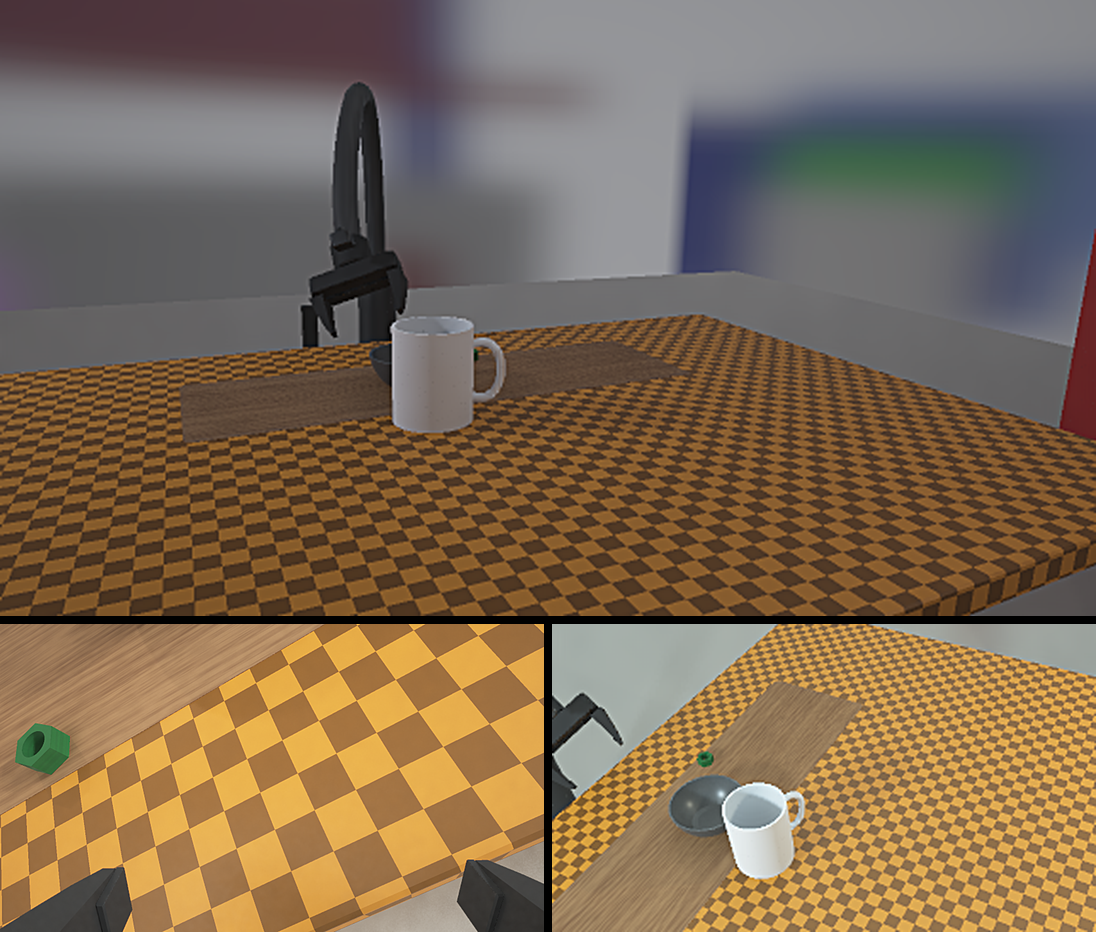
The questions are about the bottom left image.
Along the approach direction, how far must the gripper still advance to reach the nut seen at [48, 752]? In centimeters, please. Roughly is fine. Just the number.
11
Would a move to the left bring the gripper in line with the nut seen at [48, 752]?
yes
